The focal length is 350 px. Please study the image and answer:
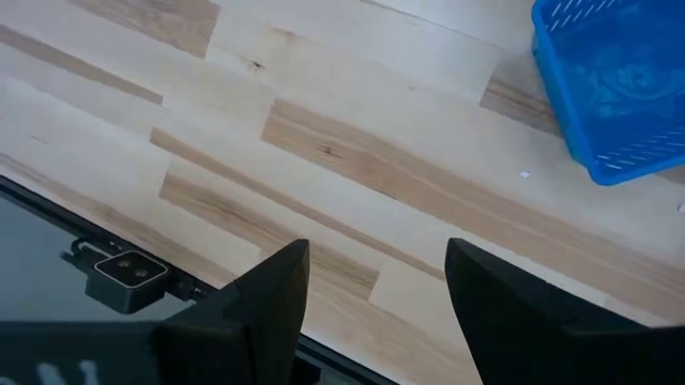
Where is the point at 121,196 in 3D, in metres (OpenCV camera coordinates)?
(-0.216, 0.003, 0.331)

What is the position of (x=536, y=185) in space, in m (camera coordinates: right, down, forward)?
(0.142, -0.006, 0.257)

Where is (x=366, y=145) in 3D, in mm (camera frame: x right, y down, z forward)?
(16, -38, 280)

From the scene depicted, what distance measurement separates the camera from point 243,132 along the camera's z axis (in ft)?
0.98

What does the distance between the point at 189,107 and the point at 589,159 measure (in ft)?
1.00

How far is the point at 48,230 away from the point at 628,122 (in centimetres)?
52.1

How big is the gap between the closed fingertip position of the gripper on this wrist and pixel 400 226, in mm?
175

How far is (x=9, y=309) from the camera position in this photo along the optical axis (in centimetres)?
37.4

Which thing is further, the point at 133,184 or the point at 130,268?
the point at 133,184

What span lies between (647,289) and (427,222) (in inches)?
6.39

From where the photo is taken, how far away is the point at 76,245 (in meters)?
0.33

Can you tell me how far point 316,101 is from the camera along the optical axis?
0.28 metres

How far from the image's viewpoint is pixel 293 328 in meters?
0.09

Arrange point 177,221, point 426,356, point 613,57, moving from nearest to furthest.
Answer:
point 613,57 → point 426,356 → point 177,221

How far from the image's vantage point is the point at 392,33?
268 millimetres

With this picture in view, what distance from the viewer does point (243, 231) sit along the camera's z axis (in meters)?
0.31

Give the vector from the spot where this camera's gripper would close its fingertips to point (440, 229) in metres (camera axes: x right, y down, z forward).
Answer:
(0.064, 0.010, 0.165)

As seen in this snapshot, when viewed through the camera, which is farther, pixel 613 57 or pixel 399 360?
pixel 399 360

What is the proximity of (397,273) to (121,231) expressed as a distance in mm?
267

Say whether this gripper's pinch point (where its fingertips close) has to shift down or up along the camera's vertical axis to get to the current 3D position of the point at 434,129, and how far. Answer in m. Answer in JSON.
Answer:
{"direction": "up", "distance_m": 0.068}

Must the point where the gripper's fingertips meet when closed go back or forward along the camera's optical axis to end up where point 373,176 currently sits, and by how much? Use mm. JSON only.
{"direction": "forward", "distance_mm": 172}

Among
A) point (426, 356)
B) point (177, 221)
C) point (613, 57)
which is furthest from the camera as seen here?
point (177, 221)

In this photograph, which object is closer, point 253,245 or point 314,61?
point 314,61

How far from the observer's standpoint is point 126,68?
1.040ft

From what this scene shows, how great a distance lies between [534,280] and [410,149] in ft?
0.68

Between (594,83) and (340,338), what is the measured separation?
278 mm

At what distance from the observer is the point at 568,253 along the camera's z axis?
0.844ft
